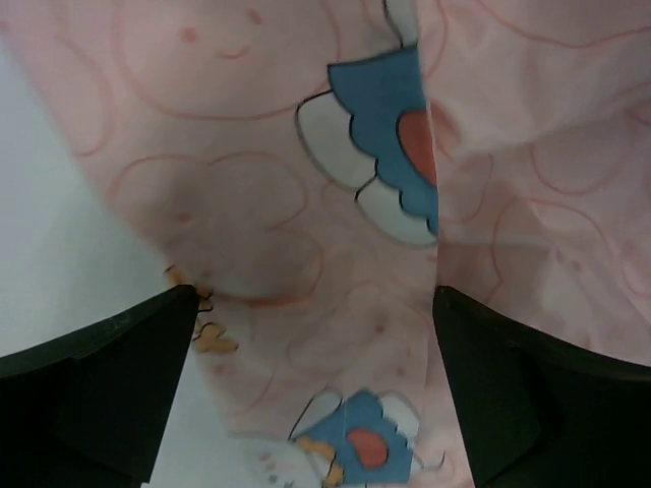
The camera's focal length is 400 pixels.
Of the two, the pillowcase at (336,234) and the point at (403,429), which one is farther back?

The point at (403,429) lies farther out.

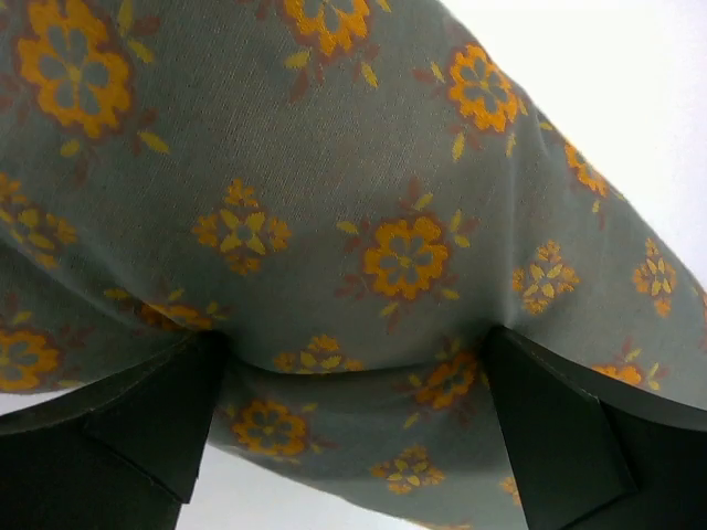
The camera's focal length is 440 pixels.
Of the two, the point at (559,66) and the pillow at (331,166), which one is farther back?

The point at (559,66) lies farther out.

